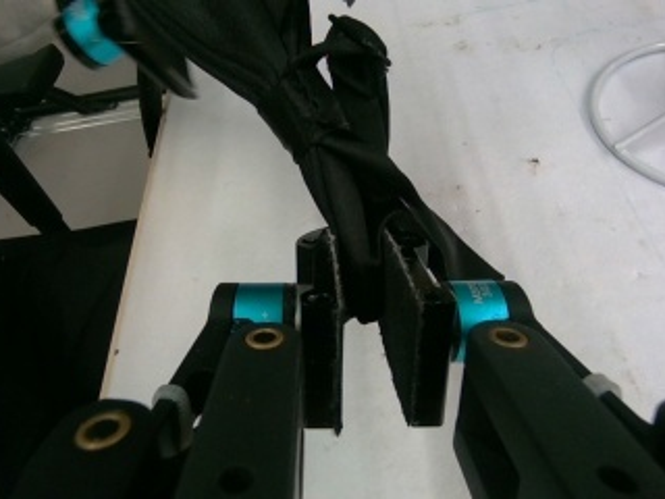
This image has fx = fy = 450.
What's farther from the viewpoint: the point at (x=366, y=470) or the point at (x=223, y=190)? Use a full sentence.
In terms of distance to the camera, between the point at (x=366, y=470) and the point at (x=223, y=190) the larger belongs to the point at (x=223, y=190).

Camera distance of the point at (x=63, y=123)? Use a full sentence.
The point at (x=63, y=123) lies at roughly 1344 mm from the camera.

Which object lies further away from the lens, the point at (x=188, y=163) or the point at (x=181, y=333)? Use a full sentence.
From the camera's viewpoint, the farther of the point at (x=188, y=163) and the point at (x=181, y=333) is the point at (x=188, y=163).

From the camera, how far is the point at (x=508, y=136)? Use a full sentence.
In camera coordinates, the point at (x=508, y=136) has a depth of 296 mm.

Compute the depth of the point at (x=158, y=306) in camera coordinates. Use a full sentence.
In this image, the depth of the point at (x=158, y=306) is roughly 265 mm.

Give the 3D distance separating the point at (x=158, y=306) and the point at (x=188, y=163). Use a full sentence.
From the point at (x=158, y=306) to the point at (x=188, y=163) it is 117 mm.

